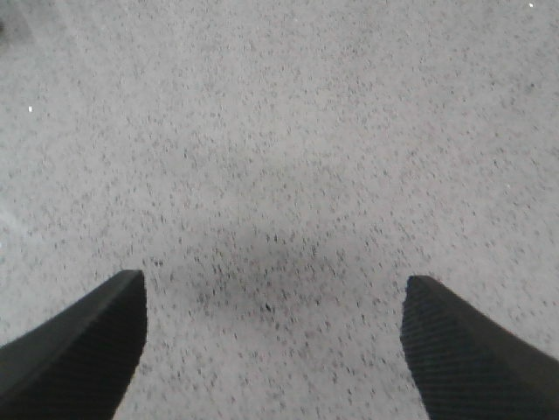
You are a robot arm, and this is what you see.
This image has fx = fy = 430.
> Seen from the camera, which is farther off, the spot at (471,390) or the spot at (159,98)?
The spot at (159,98)
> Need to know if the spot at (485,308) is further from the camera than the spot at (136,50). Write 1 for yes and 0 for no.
0
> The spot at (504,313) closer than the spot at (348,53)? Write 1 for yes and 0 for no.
1
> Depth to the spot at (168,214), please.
32.1 centimeters
